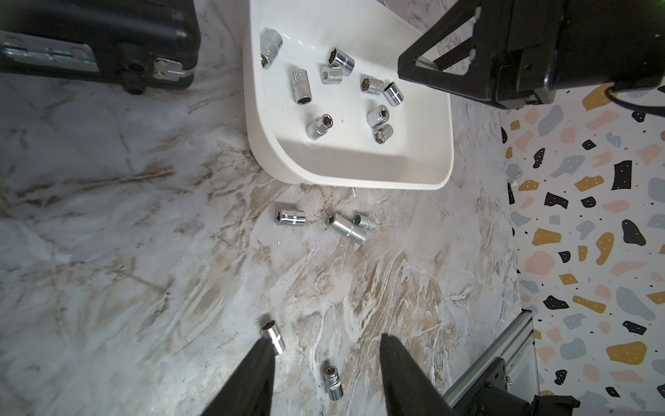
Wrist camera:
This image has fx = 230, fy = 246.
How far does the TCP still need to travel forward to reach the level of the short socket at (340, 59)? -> about 0.232 metres
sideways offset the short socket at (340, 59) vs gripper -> 0.013 metres to the right
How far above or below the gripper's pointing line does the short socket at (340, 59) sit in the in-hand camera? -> 0.115 metres up
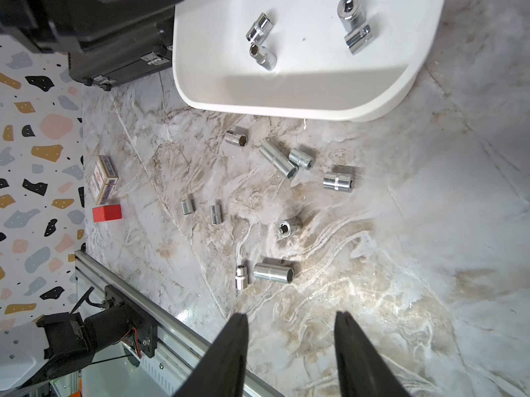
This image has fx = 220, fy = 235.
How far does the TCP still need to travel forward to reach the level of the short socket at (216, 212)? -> about 0.198 metres
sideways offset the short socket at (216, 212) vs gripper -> 0.106 metres to the left
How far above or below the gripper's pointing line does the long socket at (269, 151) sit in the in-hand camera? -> 0.021 metres up
